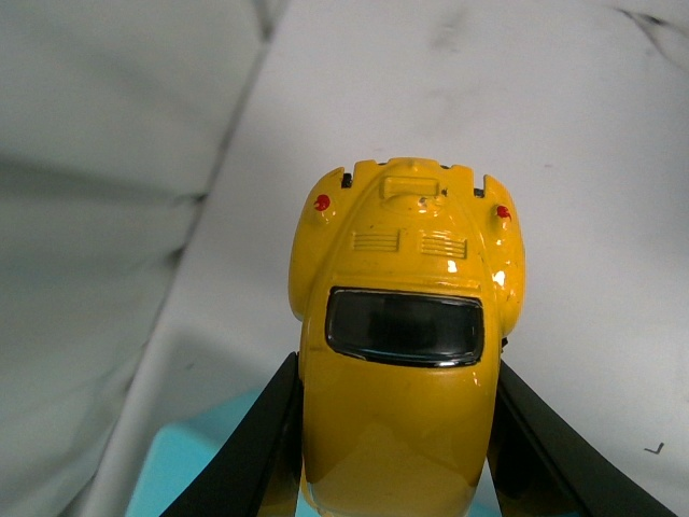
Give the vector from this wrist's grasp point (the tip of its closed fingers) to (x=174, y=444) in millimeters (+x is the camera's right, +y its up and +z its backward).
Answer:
(-104, -79, -137)

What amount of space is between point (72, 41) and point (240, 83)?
0.580 ft

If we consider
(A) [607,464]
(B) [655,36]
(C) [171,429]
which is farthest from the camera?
(B) [655,36]

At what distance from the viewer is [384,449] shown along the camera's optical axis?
0.248 feet

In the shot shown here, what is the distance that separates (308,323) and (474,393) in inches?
1.25

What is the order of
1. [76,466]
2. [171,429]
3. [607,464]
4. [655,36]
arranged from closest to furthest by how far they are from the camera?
[607,464], [171,429], [655,36], [76,466]

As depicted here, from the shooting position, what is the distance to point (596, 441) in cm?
28.9

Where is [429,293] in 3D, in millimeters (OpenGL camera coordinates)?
(15, -5, -74)

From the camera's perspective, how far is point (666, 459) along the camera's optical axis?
0.281m

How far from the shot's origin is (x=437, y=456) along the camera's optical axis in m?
0.075

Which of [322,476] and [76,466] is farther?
[76,466]

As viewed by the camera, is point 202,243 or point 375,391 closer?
point 375,391

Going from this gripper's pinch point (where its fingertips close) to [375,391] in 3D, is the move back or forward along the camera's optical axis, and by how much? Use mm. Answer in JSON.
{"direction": "back", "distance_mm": 28}

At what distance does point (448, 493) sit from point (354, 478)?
0.017m

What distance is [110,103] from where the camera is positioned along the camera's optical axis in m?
0.186

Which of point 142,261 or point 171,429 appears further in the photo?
point 142,261

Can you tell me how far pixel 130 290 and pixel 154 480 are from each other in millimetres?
125

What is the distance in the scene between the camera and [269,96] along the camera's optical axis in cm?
32.8

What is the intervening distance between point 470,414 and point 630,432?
284 millimetres

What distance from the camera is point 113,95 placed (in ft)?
0.607

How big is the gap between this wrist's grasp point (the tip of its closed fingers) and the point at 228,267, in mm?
257

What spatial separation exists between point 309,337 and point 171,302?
302 millimetres

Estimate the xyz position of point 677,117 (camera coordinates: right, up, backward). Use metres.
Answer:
(0.216, 0.095, -0.276)

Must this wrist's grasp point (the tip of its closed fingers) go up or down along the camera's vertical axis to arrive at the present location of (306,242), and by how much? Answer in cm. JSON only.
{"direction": "up", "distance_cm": 2.6}

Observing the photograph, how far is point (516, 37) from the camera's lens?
11.57 inches

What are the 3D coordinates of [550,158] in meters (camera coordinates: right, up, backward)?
(0.141, 0.073, -0.293)

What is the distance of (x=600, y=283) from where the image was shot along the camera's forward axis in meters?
0.288
